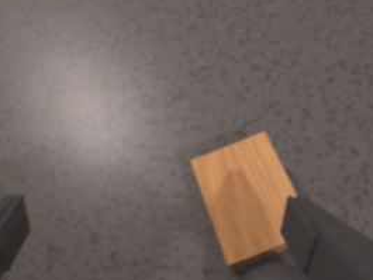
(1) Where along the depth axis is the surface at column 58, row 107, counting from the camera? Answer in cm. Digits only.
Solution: 23.4
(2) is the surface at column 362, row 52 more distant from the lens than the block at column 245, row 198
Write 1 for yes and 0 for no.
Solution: 1
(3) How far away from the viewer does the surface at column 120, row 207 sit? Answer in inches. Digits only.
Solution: 7.4
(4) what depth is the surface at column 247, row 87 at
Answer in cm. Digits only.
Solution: 20.9
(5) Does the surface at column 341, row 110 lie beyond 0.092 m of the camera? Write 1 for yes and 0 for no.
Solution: 1
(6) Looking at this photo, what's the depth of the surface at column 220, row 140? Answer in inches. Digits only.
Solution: 7.7
